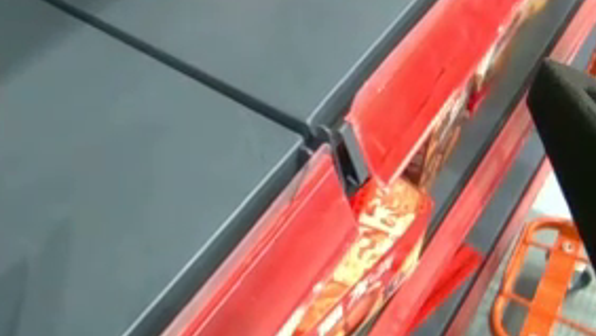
### dist the spot at (180, 56) to the spot at (89, 218) in millimeters?
The direct distance between the spot at (180, 56) and the spot at (89, 218) works out to 90mm.

### What's the camera depth reading for the spot at (444, 32) in millimeters?
The camera is separated from the spot at (444, 32) by 348mm.

### Not the pixel distance, the real one: how far is the spot at (444, 32) from the spot at (347, 64) in millimeters?
A string stretched from the spot at (444, 32) to the spot at (347, 64) would measure 69mm.

### I want the one farther from the camera, the spot at (180, 56) or the spot at (434, 3).
Looking at the spot at (180, 56) and the spot at (434, 3), the one further back is the spot at (434, 3).

### Find the real distance, not the image one, between the spot at (341, 127) and the spot at (334, 138). (in millimeters)
In the real scene, the spot at (341, 127) and the spot at (334, 138) are separated by 6mm, point to point.

### What's the depth of the spot at (341, 127) in this frame in millimeters?
The spot at (341, 127) is at a depth of 293mm.

### What's the camera's distance to the spot at (89, 218) in millimeters?
From the look of it, the spot at (89, 218) is 247mm from the camera.

